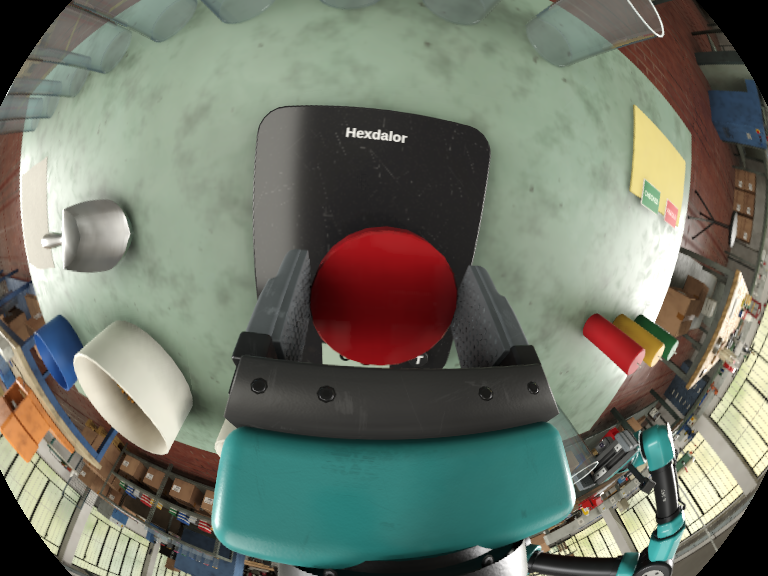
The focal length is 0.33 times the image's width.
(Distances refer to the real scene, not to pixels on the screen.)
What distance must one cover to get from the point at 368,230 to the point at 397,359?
74 millimetres

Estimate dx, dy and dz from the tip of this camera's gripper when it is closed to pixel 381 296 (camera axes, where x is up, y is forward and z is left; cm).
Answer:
(-0.5, -0.5, 0.2)

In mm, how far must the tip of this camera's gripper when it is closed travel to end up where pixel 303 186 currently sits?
93

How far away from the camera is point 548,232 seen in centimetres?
20.5

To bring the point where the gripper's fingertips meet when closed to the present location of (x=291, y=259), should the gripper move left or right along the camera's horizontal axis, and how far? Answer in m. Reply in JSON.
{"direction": "left", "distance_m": 0.041}

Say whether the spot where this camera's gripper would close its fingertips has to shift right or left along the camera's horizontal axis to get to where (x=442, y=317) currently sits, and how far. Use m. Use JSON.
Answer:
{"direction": "right", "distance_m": 0.030}

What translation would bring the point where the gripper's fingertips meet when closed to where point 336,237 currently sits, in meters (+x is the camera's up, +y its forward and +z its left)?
(0.034, 0.044, 0.035)

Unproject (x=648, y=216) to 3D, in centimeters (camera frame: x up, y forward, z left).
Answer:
(9.8, 20.5, -36.2)

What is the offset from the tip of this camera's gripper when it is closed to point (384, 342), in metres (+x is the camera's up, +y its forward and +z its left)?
(-0.031, 0.006, 0.001)

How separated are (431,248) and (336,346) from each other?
2.85 inches

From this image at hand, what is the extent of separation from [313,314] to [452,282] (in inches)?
2.87

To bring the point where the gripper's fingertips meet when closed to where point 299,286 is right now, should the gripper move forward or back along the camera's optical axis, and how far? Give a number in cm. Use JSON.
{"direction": "back", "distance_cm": 3.3}

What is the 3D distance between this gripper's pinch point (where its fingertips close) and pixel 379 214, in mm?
64

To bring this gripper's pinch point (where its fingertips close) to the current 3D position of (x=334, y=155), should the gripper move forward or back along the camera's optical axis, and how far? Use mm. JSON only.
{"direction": "forward", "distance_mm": 22}

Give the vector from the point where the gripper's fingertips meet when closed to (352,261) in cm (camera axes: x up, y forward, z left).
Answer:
(1.1, -1.3, 1.6)

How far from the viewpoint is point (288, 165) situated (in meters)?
0.152

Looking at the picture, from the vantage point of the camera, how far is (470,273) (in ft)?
0.396

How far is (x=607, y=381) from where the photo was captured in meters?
0.326

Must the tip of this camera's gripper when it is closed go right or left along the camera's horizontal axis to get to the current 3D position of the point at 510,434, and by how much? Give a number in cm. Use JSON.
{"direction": "right", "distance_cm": 3.3}

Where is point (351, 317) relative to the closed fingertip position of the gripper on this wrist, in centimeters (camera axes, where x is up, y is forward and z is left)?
(-1.6, -0.1, 1.8)
